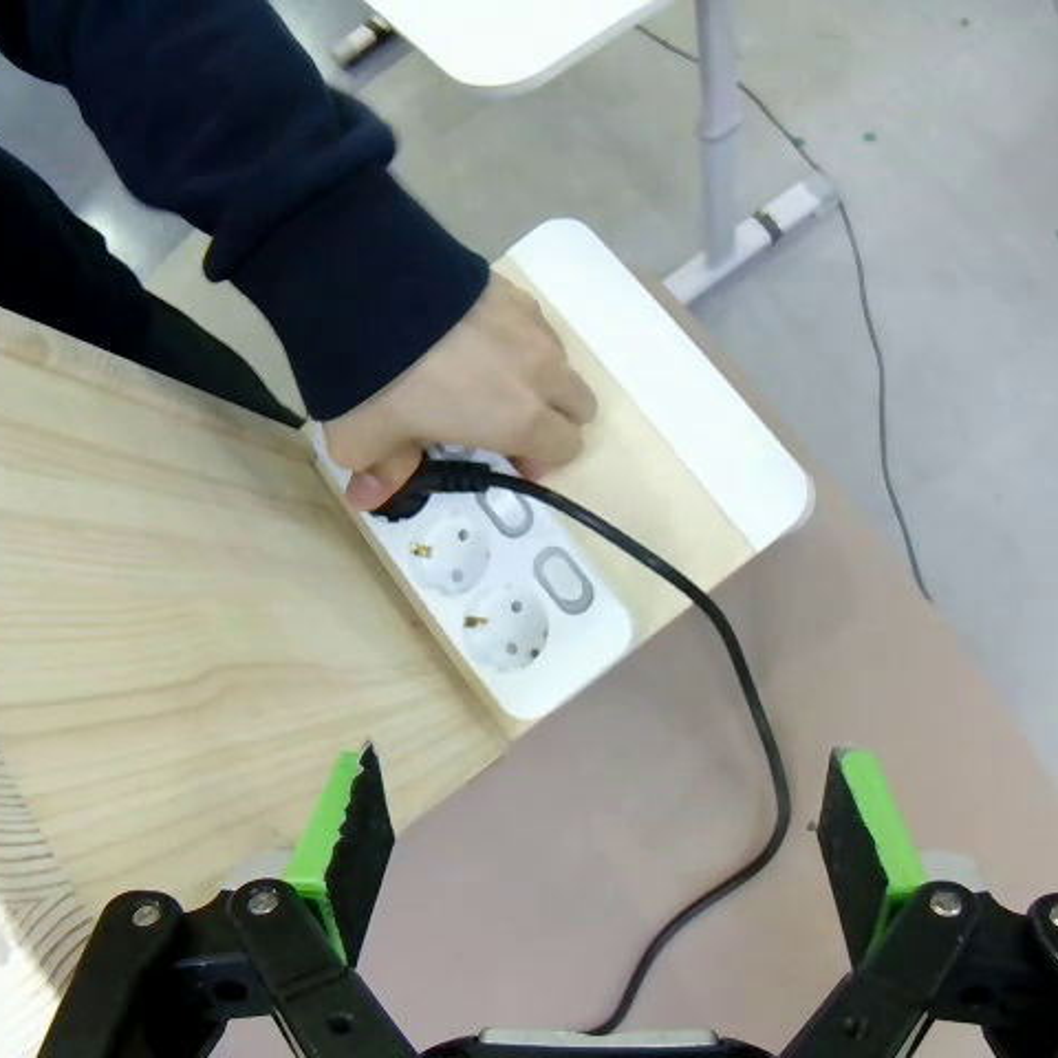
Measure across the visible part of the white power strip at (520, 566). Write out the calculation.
Physical size ≈ 7.1 cm
Endpoints: (439, 627), (567, 532)
Apparent size = √((567 - 439)² + (627 - 532)²) = 159 px
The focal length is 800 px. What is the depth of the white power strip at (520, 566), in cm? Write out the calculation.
Distance from the camera = focal length · physical size / apparent size = 800 · 7.1 / 159 = 35.7 cm
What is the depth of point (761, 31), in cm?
137.6
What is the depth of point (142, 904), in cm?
8.5
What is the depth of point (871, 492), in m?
1.249
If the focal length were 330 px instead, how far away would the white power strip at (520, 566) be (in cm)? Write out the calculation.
Distance from the camera = focal length · physical size / apparent size = 330 · 7.1 / 159 = 14.7 cm
